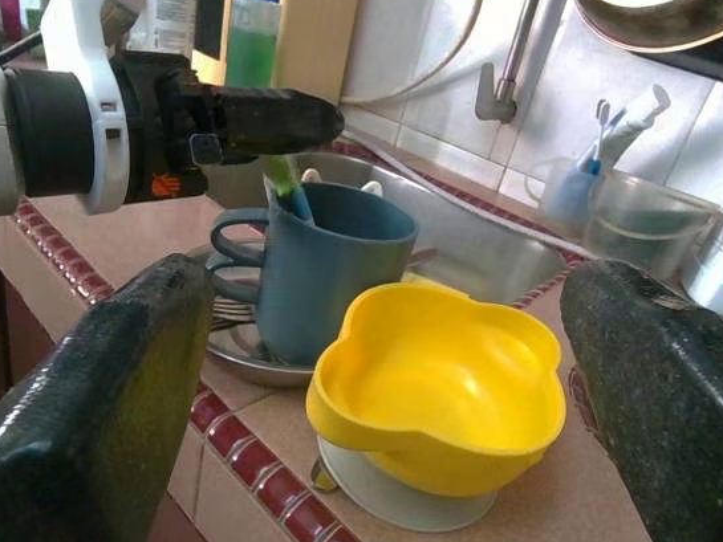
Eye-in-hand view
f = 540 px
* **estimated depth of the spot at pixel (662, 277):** 56 cm.
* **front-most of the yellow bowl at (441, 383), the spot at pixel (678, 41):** The yellow bowl at (441, 383).
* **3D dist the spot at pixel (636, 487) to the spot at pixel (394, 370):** 21 cm.
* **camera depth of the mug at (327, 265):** 27 cm.
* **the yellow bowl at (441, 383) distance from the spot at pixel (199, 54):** 77 cm.
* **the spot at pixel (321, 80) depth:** 82 cm.
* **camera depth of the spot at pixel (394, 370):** 28 cm.
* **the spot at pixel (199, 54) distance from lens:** 86 cm.
